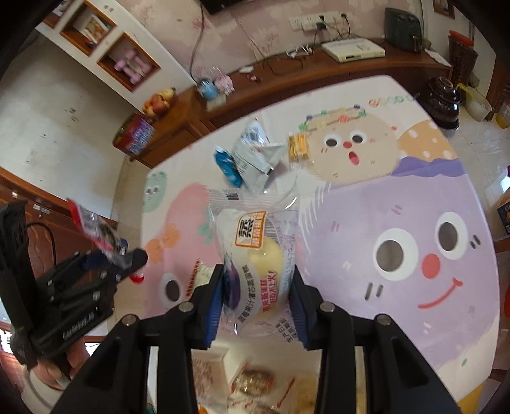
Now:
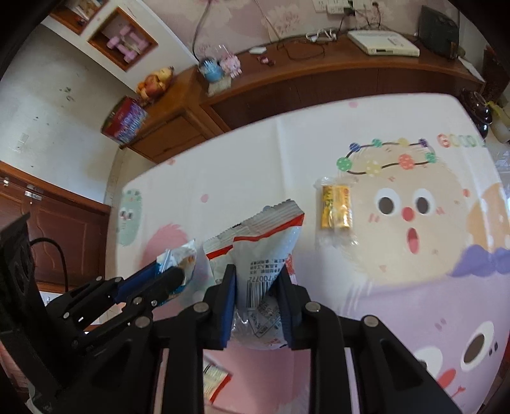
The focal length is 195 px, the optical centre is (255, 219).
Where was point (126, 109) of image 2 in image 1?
[136, 124]
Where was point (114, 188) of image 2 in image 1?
[119, 205]
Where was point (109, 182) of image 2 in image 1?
[115, 199]
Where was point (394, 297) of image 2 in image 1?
[348, 191]
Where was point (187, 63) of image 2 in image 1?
[187, 84]
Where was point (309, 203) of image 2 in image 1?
[283, 149]
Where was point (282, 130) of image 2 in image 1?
[265, 118]
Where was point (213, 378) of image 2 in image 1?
hidden
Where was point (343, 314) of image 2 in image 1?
[315, 206]
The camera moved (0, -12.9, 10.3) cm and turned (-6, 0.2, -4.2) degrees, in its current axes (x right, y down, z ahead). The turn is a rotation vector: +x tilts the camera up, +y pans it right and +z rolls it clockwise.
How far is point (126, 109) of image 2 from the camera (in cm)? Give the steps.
Same point in image 1: (136, 124)
Lens distortion: too large to triangulate
Depth by eye ≈ 66.9 cm
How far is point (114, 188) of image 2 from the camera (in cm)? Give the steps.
Same point in image 1: (119, 205)
Lens distortion: too large to triangulate
Depth by eye ≈ 167.0 cm
